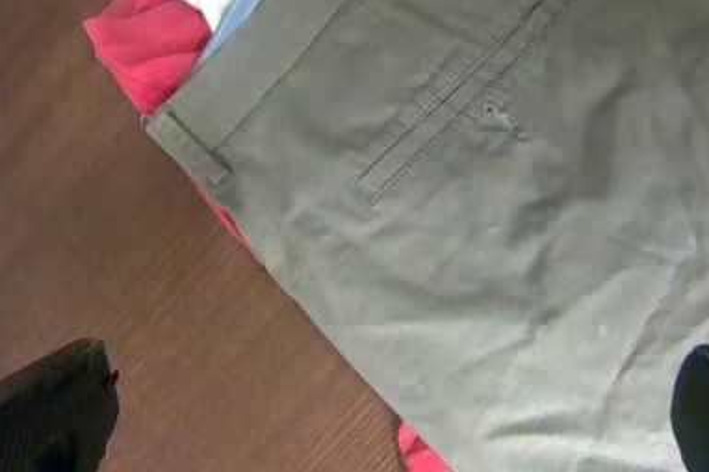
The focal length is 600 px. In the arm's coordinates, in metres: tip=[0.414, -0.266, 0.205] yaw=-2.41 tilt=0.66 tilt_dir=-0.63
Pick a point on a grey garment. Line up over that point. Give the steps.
Grey garment: pixel (570, 162)
Spot straight below the gripper: (457, 314)
Offset right in the image ~ 0.051 m
Offset up in the image ~ 0.066 m
Image right, in the arm's axes = (cos(yaw), sin(yaw)) = (cos(-2.41), sin(-2.41)) = (-0.744, -0.668)
Image up, in the arm's axes = (-sin(yaw), cos(yaw)) = (0.668, -0.744)
Move = offset right * image right + offset up * image up = 0.051 * (-0.744, -0.668) + 0.066 * (0.668, -0.744) = (0.006, -0.083) m
Goal = tip + move = (0.414, -0.266) + (0.006, -0.083) = (0.420, -0.349) m
Distance to move = sqrt(0.006**2 + (-0.083)**2) = 0.083 m
Lined up to begin with (within 0.02 m)? 0.083 >= 0.02, so no
